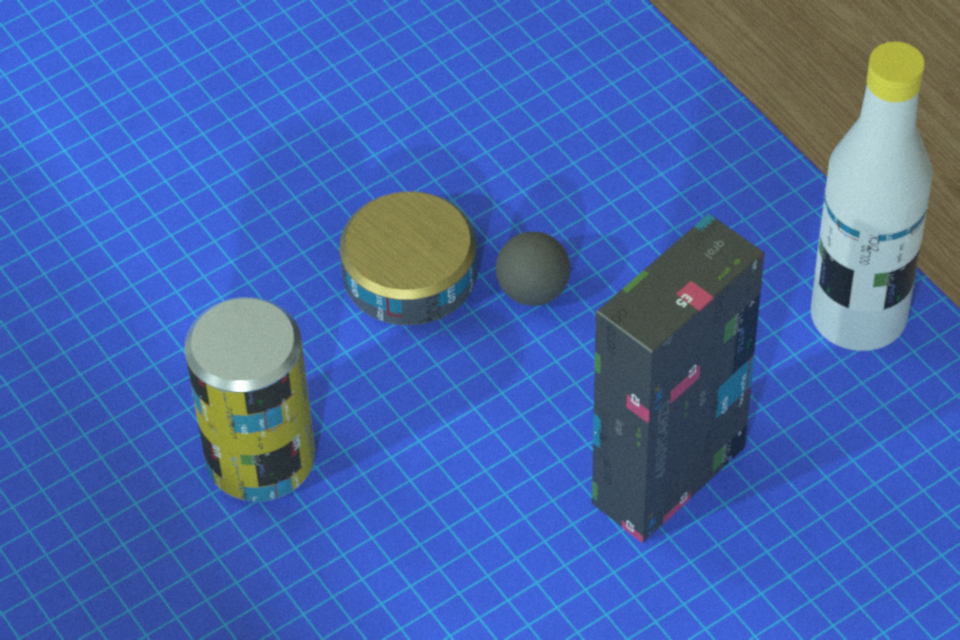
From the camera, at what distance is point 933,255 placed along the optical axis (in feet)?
8.646

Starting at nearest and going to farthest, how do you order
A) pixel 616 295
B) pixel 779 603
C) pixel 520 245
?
1. pixel 616 295
2. pixel 779 603
3. pixel 520 245

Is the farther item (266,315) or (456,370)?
(456,370)

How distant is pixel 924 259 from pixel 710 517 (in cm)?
106.9

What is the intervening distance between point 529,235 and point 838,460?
234 mm

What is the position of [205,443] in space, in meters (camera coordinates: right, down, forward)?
(-0.160, 0.072, 1.604)

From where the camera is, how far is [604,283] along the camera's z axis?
172.3 cm

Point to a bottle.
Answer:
[874,210]

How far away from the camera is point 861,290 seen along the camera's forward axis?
1.640m

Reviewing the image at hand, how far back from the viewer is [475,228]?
175.1 centimetres

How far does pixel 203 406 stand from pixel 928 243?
4.051ft

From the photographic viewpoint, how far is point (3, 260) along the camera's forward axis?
68.65 inches

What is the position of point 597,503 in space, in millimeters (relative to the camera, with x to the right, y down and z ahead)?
(69, 108, 1619)

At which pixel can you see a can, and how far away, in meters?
[408,258], 1.694 meters

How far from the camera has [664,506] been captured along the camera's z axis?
63.01 inches

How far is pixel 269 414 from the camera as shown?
1559 millimetres

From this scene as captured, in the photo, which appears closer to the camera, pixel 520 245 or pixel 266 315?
pixel 266 315

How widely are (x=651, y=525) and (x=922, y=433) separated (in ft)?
0.591

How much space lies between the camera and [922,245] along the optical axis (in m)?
2.643
